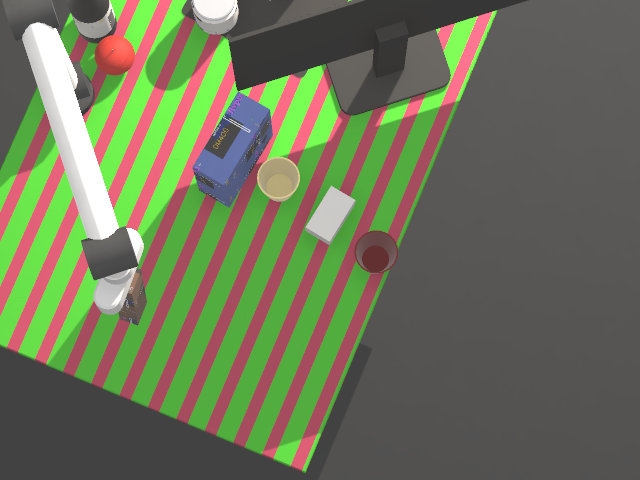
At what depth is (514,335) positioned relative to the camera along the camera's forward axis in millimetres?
5161

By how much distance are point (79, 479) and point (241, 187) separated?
999 mm

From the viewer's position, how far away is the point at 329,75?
4.455m

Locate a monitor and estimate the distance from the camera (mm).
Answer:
(360, 48), 4294 mm

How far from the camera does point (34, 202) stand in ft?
14.515

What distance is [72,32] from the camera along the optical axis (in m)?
4.478

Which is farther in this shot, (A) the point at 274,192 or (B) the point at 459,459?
(B) the point at 459,459

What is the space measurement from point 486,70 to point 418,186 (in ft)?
2.949

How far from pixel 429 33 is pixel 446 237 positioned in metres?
0.833

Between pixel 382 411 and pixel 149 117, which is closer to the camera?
pixel 149 117

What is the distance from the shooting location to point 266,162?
4.339 meters

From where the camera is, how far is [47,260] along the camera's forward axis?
440.6 cm

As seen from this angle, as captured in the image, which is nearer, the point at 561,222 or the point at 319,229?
the point at 319,229

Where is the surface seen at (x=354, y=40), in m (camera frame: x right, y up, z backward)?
(0.062, 0.358, -4.222)

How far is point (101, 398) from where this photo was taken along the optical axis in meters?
5.142

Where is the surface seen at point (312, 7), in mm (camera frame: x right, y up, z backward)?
(-14, 443, -4483)

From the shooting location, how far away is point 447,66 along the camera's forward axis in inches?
175.29

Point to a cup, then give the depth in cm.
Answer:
[278,178], 442.6 cm

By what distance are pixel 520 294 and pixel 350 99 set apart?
2.996 ft
